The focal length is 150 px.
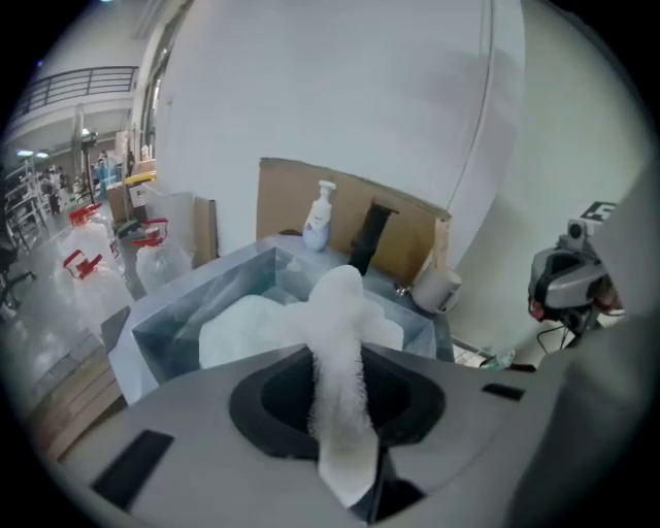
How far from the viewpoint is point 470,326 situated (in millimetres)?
570

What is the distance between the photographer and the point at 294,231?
487 millimetres

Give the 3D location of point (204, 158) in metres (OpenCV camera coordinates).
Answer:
(-0.665, -0.558, 0.590)

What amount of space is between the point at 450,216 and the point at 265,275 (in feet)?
1.622

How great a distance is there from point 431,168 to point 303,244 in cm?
38.8

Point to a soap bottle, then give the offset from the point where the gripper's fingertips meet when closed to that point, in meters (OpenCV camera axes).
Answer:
(320, 219), offset (-0.033, -0.160, 0.251)

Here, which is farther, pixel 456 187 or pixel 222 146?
pixel 222 146

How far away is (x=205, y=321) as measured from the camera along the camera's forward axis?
244 mm

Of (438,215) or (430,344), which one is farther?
(438,215)

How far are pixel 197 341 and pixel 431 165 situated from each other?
64.2 cm

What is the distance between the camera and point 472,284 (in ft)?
1.658

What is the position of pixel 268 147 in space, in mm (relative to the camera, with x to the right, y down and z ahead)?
(-216, -405, 448)

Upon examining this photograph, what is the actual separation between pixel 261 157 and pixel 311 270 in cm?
46.4

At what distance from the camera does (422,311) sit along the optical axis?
311 millimetres

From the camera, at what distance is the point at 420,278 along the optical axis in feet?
1.071

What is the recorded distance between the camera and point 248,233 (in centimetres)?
65.7

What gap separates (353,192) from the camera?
394 millimetres

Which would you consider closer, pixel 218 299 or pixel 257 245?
pixel 218 299

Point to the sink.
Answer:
[165,331]
